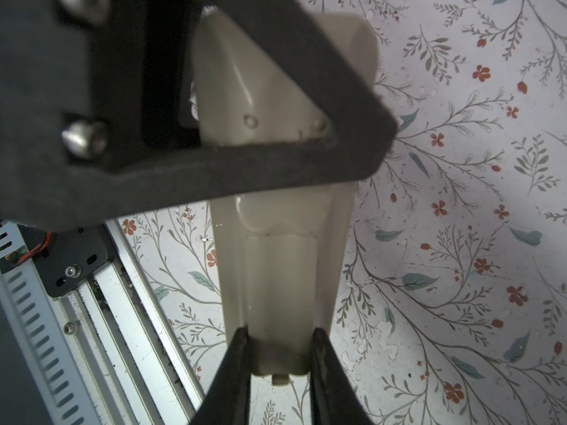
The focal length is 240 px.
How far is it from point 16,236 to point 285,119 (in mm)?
335

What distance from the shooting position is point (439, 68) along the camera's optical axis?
0.779 ft

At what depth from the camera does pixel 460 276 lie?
216 mm

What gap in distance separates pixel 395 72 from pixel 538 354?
0.878ft

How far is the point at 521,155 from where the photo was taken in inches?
8.83

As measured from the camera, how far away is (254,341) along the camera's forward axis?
84mm

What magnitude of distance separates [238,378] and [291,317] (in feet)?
0.075

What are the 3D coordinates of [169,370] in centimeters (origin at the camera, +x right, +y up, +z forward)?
(-10.7, -13.9, 22.6)

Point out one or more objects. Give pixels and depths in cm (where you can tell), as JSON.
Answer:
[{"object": "remote control", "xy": [282, 280]}, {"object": "metal rail", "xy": [128, 294], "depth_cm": 23.1}]

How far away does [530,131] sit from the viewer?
226 millimetres

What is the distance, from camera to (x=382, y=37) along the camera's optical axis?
244mm

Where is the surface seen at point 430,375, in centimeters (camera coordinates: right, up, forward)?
(12.6, -13.1, 20.8)

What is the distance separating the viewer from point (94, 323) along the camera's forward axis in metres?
0.229

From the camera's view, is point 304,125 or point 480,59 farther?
point 480,59

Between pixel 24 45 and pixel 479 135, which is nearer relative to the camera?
pixel 24 45

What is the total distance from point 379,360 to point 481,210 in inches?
6.19

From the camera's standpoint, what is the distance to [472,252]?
0.217 metres

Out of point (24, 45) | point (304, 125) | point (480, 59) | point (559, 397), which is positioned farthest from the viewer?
point (480, 59)
